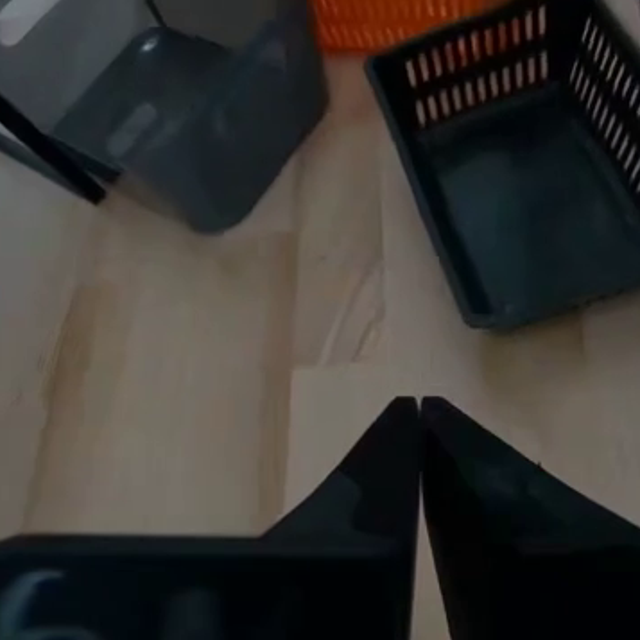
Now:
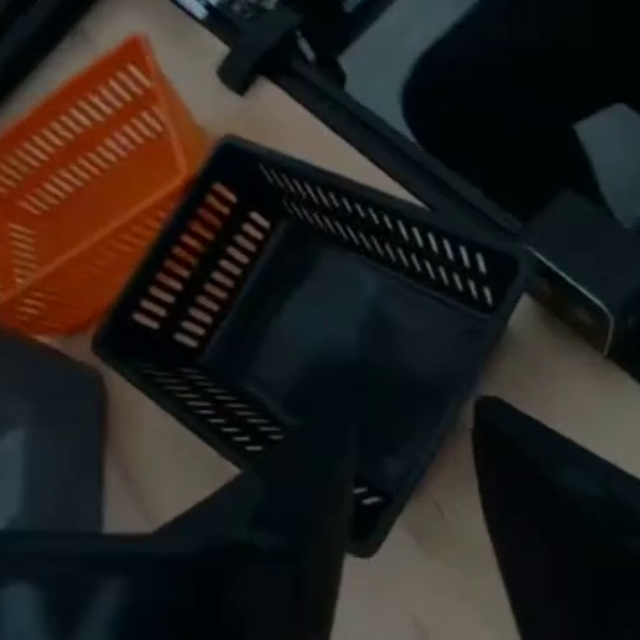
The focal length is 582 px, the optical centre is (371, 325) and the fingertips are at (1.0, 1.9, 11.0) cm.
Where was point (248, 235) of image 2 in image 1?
[526, 69]
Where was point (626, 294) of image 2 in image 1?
out of view
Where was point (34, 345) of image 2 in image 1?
[318, 33]
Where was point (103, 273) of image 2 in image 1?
[400, 20]
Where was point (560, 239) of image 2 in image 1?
out of view
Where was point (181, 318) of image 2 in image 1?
[432, 93]
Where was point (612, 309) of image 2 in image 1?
out of view
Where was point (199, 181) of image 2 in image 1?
out of view
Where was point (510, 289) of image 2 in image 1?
out of view
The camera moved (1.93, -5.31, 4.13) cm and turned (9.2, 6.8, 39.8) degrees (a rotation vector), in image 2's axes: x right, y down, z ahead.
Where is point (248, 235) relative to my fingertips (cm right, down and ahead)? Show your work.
Match in image 1: (526, 69)
Lens distortion: small
With the camera's turn undone = (526, 69) rotated by (-9.2, -6.8, -39.8) degrees = (297, 155)
Shift in y = 155 - 235 = -80 px
Pixels from centre = 155 - 325 = -170 px
Depth = (focal length × move down - pixels from centre × move ahead) / shift = (582 × (-5.31) - (-170) × 4.13) / (-80) = (-3090.42 - (-702.1)) / (-80) = -2388.32 / (-80) = 29.9 cm
Right of the camera = (x - centre x) × depth / focal length = (248 - 371) × 29.9 / 582 = -6.3 cm
Down from the camera = (y - centre y) × depth / focal length = (235 - 325) × 29.9 / 582 = -4.6 cm
Offset = (right, down, depth) - fingertips = (-6.3, -4.6, 29.9) - (1.0, 1.9, 11.0) = (-7.3, -6.5, 18.9) cm
Between the fingers? no
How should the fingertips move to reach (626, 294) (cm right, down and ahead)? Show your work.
Match in image 1: out of view, so can't triangulate
Depth by eye ≈ 17.6 cm
Right of the camera = (x - centre x) × depth / focal length = (626 - 371) × 17.6 / 582 = 7.7 cm
Down from the camera = (y - centre y) × depth / focal length = (294 - 325) × 17.6 / 582 = -0.9 cm
Offset = (right, down, depth) - fingertips = (7.7, -0.9, 17.6) - (1.0, 1.9, 11.0) = (6.7, -2.8, 6.6) cm
Between the fingers? no
